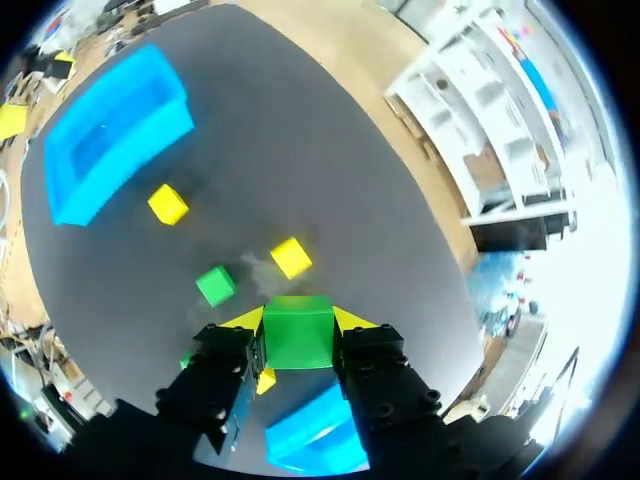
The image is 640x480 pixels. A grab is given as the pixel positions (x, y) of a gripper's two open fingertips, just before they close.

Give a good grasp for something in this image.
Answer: [[200, 295], [237, 271]]

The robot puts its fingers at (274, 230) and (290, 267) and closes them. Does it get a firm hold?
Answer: No

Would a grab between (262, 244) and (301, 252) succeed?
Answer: No

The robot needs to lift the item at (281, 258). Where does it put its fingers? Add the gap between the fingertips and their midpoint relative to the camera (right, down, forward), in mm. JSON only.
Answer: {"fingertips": [[269, 270], [307, 244]], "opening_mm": 51, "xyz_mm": [-21, 26, 235]}

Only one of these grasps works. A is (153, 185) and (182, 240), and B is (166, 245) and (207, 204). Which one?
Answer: A

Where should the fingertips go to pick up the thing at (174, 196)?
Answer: [[156, 222], [187, 190]]

